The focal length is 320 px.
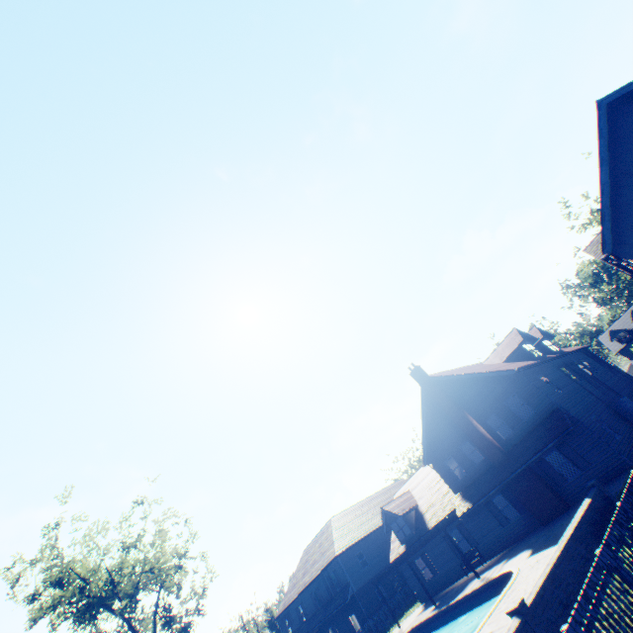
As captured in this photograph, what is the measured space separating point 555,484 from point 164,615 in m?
37.4

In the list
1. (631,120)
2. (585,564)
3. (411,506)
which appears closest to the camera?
(585,564)

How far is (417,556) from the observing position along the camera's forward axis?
2638cm

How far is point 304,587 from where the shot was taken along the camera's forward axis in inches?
1512

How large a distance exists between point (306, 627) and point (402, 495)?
22.5 meters

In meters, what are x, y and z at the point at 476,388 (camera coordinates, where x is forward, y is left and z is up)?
(22.50, -11.36, -5.10)

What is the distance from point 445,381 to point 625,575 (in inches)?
728

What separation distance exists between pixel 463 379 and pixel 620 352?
6214 cm

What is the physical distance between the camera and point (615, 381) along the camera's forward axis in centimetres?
2775

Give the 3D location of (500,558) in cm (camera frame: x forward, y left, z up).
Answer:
(1983, -1156, -1515)

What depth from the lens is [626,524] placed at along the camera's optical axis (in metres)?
7.41

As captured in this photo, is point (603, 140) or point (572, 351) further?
point (572, 351)

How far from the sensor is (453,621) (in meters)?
18.8

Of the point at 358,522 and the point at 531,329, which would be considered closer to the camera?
the point at 531,329

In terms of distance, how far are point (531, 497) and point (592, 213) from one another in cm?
3193

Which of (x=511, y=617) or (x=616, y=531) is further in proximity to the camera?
(x=511, y=617)

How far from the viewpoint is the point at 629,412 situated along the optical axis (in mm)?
21547

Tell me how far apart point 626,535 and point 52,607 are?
44414 mm

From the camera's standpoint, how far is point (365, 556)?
3512 centimetres

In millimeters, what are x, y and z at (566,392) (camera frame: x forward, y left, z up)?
(21219, -16743, -5073)

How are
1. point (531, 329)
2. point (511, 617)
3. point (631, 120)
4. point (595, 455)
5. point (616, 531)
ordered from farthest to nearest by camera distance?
point (531, 329) → point (595, 455) → point (631, 120) → point (511, 617) → point (616, 531)

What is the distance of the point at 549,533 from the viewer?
16.7m

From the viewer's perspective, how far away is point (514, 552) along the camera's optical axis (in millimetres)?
18578
